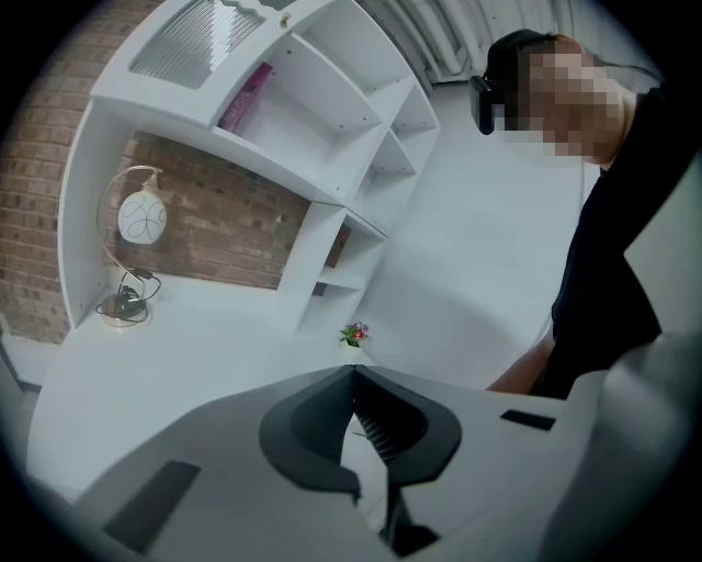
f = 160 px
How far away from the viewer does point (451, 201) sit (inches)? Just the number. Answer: 28.1
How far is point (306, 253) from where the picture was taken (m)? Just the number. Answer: 0.607
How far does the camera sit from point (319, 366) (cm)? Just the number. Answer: 52.1
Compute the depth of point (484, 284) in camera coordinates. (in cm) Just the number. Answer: 58.8
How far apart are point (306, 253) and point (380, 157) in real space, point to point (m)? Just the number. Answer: 0.549
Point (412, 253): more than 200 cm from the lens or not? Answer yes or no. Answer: no
